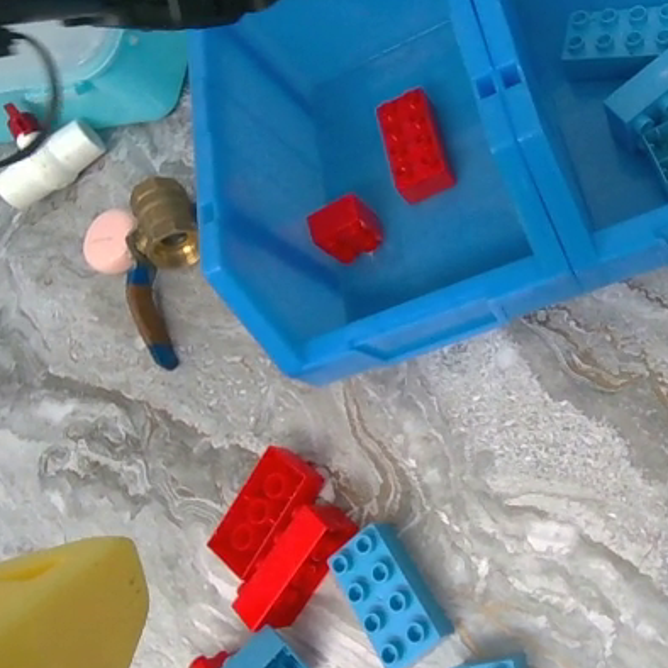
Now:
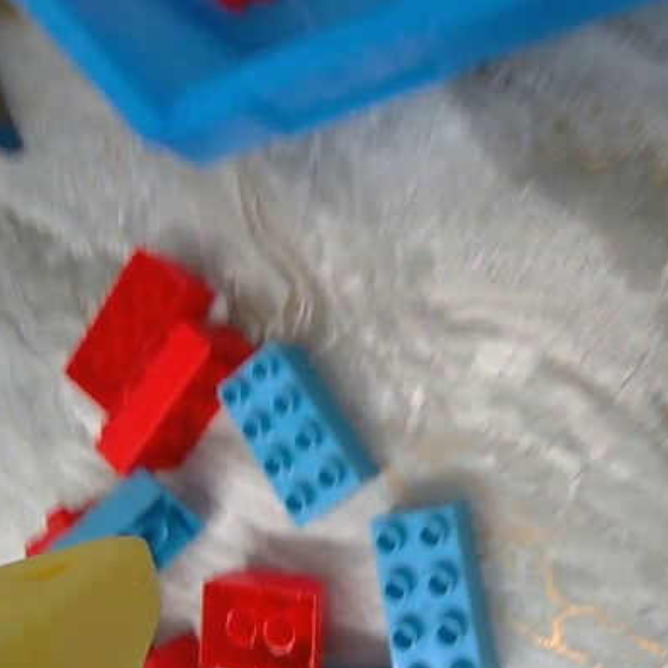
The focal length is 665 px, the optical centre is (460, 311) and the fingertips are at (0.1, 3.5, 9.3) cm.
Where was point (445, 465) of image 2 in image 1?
[506, 624]
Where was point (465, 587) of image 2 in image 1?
out of view
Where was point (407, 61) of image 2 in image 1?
[472, 319]
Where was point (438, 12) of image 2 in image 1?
[494, 287]
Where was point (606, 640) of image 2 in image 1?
out of view
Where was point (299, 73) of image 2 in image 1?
[397, 329]
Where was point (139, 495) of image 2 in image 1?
[264, 650]
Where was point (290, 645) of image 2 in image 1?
out of view
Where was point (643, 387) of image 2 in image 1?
[660, 560]
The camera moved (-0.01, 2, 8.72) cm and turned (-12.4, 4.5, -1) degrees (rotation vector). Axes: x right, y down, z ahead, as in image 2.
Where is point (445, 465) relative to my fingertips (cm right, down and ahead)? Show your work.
Match in image 1: (506, 624)
Lens distortion: small
With the camera's turn undone = (506, 624) rotated by (12.4, -4.5, 1) degrees = (448, 462)
Disparity in x = 448 − 445 = 3 px, too small to triangulate
Estimated depth ≈ 24.9 cm
Right of the camera = (x − centre x) × depth ÷ focal length = (445 − 460) × 24.9 ÷ 665 = -0.6 cm
Down from the camera = (y − centre y) × depth ÷ focal length = (465 − 311) × 24.9 ÷ 665 = 5.8 cm
Offset = (right, down, depth) − fingertips = (-0.6, 5.8, 24.9) − (0.1, 3.5, 9.3) = (-0.7, 2.3, 15.6) cm
Between the fingers? no
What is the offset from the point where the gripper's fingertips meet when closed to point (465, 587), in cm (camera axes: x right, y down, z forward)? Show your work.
Match in image 1: out of view, so can't triangulate
Estimated depth ≈ 22.2 cm
Right of the camera = (x − centre x) × depth ÷ focal length = (465 − 460) × 22.2 ÷ 665 = 0.2 cm
Down from the camera = (y − centre y) × depth ÷ focal length = (587 − 311) × 22.2 ÷ 665 = 9.2 cm
Offset = (right, down, depth) − fingertips = (0.2, 9.2, 22.2) − (0.1, 3.5, 9.3) = (0.1, 5.7, 12.9) cm
Between the fingers? no
